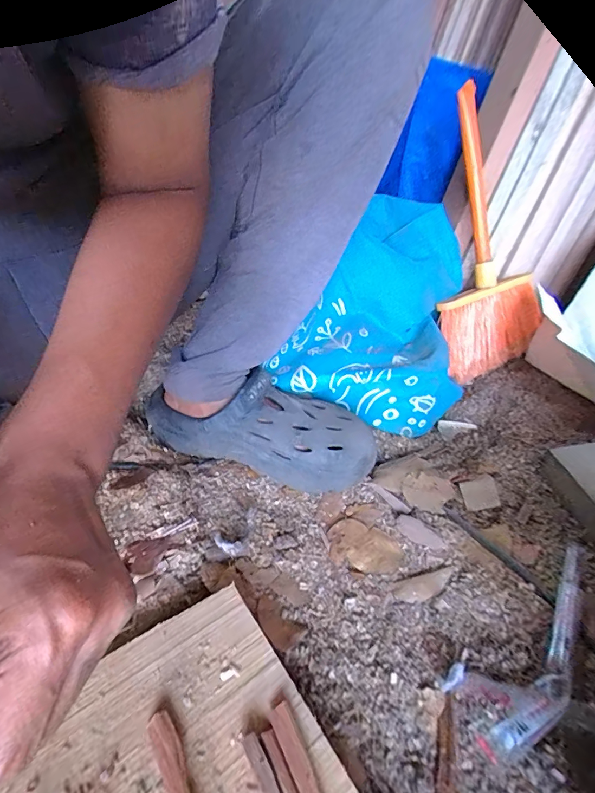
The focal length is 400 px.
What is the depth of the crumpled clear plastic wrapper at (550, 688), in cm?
30.7
